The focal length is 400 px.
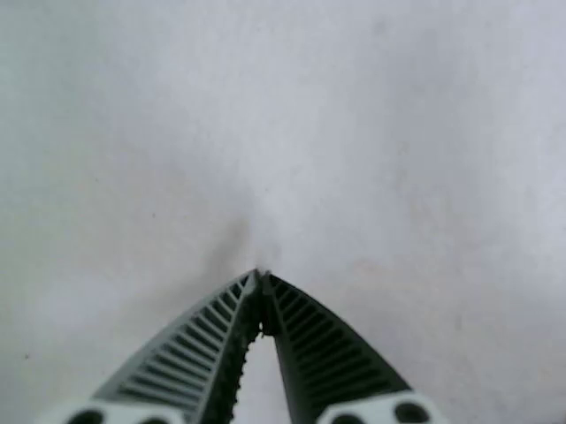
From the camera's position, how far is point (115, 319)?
0.137 metres

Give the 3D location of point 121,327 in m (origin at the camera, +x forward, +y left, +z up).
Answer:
(0.137, 0.052, -0.041)

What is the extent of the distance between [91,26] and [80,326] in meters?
0.099

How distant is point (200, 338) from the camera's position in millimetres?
96

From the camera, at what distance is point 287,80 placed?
0.128 m

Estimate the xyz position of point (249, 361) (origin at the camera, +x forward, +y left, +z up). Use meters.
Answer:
(0.139, 0.008, -0.053)

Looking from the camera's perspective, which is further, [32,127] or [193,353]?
[32,127]

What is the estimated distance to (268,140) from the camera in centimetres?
13.1

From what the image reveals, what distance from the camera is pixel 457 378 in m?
0.144

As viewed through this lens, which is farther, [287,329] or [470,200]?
[470,200]

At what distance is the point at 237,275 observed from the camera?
0.442ft

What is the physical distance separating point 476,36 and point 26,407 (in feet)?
0.648

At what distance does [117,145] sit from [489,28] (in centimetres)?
12.4

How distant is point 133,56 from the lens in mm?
128

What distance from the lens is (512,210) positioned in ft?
0.443

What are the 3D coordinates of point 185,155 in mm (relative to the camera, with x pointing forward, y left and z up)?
(131, 29, 17)

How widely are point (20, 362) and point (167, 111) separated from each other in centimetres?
10.2

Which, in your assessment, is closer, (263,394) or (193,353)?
(193,353)

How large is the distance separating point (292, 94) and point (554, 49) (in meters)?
0.083

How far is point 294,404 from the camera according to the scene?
0.086m

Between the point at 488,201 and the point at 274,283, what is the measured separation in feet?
0.252
